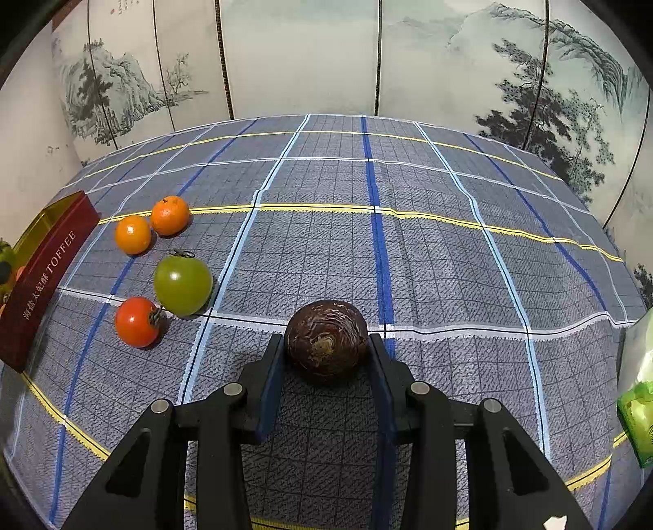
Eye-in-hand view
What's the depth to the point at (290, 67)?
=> 56.8cm
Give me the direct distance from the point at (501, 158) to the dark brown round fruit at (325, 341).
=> 44.2cm
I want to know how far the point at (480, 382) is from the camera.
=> 10.7cm
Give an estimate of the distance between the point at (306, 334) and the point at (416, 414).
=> 5.5cm
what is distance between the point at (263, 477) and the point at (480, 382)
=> 11.9cm
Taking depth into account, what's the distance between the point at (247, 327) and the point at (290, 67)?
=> 80.6cm
